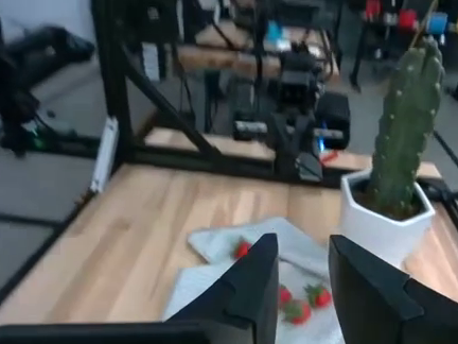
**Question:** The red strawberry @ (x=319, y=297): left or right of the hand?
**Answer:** Right

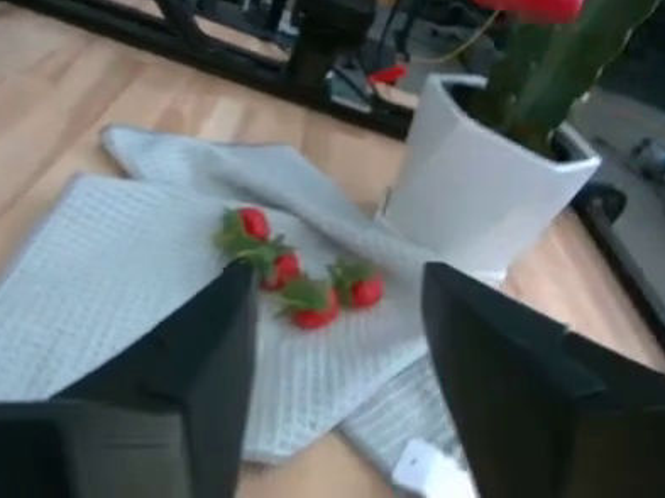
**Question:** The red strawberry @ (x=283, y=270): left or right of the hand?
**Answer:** Left

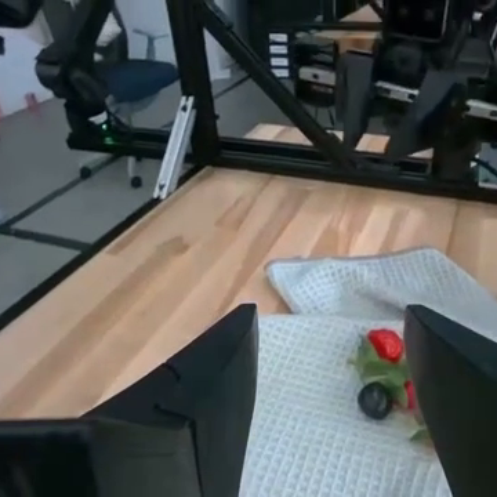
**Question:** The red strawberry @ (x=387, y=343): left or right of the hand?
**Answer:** Right

